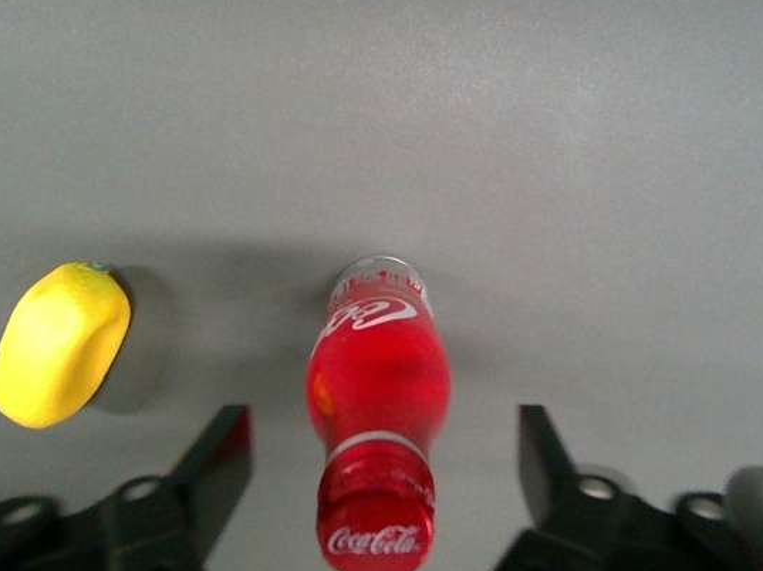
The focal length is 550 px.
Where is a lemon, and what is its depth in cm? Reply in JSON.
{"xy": [68, 323], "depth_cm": 24.2}
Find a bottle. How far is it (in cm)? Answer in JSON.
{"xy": [378, 370], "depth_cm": 16.1}
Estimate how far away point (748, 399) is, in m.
0.319
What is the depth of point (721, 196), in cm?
29.6
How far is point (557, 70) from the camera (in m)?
0.278
